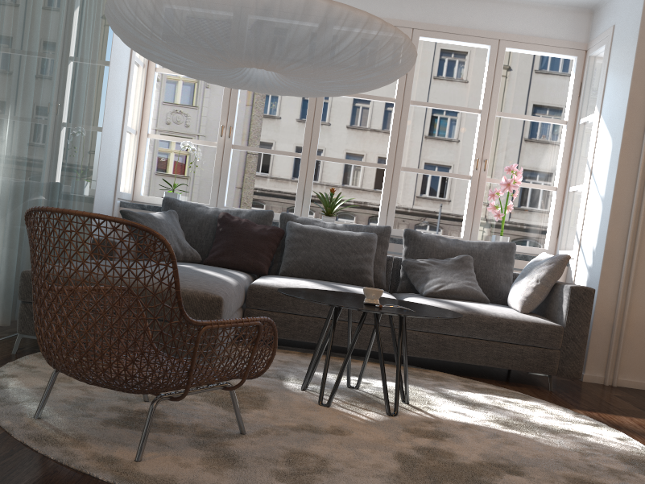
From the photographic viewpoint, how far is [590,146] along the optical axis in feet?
17.7

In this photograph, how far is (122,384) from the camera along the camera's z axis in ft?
6.74

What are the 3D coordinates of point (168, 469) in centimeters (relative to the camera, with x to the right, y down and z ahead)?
(-45, 66, 202)

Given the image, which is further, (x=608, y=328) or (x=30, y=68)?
(x=608, y=328)

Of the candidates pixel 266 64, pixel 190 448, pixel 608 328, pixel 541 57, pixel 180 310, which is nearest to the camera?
pixel 180 310

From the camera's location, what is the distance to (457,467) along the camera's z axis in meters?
2.44

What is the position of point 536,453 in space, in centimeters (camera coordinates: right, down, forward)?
(83, 83, 276)

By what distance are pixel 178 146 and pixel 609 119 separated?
6013 centimetres

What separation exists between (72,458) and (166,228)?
2.93 m

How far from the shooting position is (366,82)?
3.39 metres

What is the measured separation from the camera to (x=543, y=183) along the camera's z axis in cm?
5358

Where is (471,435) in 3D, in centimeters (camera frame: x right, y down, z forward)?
(61, 79, 290)

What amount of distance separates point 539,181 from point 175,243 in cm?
5198

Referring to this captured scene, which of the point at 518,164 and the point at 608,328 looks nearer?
the point at 608,328

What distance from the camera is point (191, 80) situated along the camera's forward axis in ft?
206

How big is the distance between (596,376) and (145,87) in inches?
159

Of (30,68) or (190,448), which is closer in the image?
(190,448)

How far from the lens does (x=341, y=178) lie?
60.8 m

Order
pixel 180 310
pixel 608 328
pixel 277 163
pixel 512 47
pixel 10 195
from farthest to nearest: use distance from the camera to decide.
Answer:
1. pixel 277 163
2. pixel 512 47
3. pixel 608 328
4. pixel 10 195
5. pixel 180 310

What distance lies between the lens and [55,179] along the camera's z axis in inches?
161

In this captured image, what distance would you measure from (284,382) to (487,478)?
1.30 metres

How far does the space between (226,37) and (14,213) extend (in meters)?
1.51

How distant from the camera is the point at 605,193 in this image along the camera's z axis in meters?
4.98
